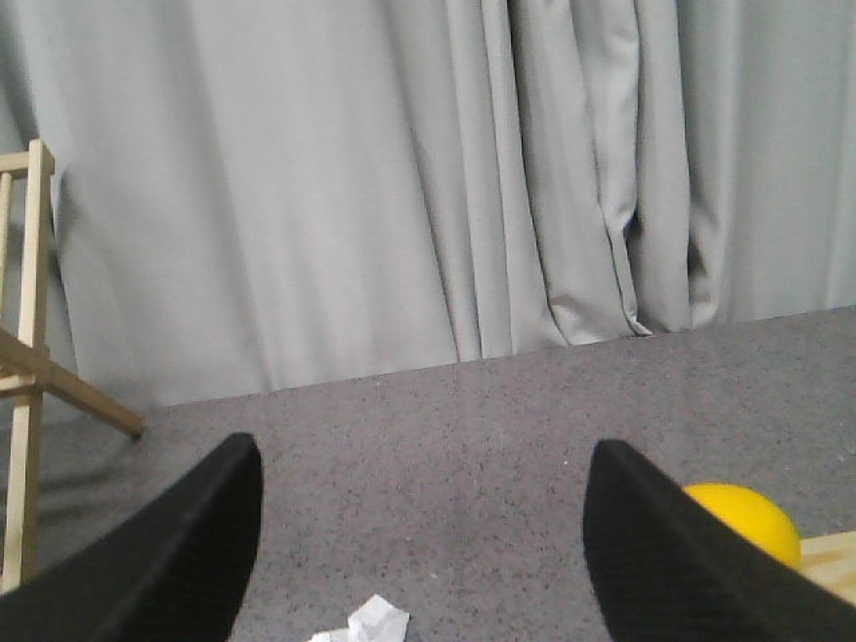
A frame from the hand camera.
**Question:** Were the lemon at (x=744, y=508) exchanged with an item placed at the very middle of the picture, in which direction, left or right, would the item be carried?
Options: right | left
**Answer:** right

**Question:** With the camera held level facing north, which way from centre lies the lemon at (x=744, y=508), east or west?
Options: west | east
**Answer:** east

